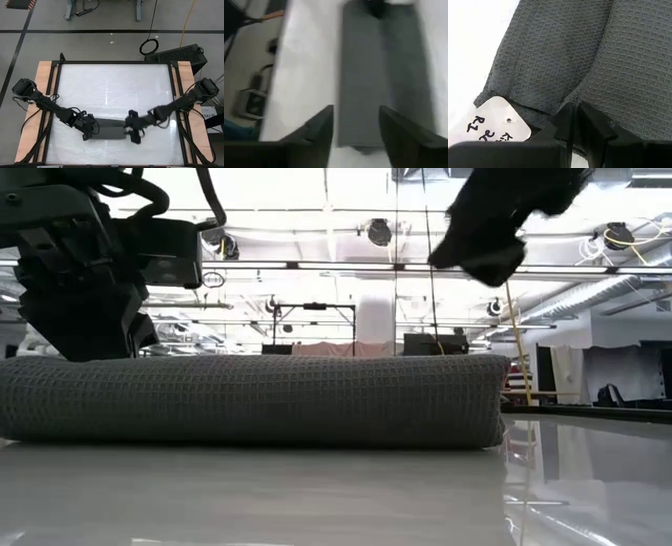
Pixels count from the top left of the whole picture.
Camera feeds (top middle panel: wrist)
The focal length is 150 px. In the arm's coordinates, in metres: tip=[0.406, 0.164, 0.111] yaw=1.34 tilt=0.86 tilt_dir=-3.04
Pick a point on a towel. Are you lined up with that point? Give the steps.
Towel: at (380, 70)
Spot straight below the gripper: (380, 131)
Gap right in the picture ≈ 0.012 m
Gap up in the picture ≈ 0.084 m
Picture right, in the arm's axes = (cos(yaw), sin(yaw)) = (cos(1.34), sin(1.34)) = (0.229, 0.973)
Picture up, in the arm's axes = (-sin(yaw), cos(yaw)) = (-0.973, 0.229)
Move = gap right * picture right + gap up * picture up = 0.012 * (0.229, 0.973) + 0.084 * (-0.973, 0.229) = (-0.079, 0.031) m
Target = tip + move = (0.406, 0.164) + (-0.079, 0.031) = (0.327, 0.195) m
Length of the move = sqrt((-0.079)^2 + 0.031^2) = 0.085 m
Lined up (within 0.02 m)? 0.085 >= 0.02, so no
